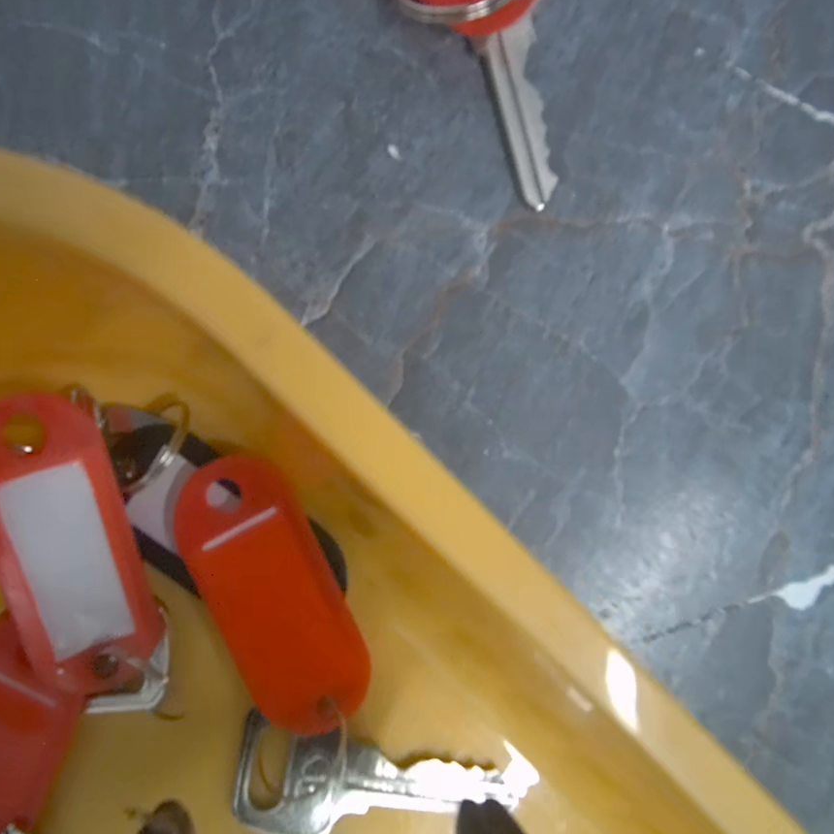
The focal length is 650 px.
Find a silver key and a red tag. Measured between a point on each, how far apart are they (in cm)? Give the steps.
Silver key: at (348, 785), depth ~ 11.9 cm
Red tag: at (272, 598), depth ~ 11.2 cm
Difference in the image plane ~ 3.6 cm
Depth difference = 11.9 - 11.2 = 0.7 cm
Straight-line distance = sqrt(difference in the image plane**2 + depth difference**2) = sqrt(3.6**2 + 0.7**2) = 3.7 cm
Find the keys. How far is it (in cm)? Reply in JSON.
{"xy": [55, 566], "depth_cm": 10.4}
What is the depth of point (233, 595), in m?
0.112
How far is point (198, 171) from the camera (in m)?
0.120
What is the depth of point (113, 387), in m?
0.111
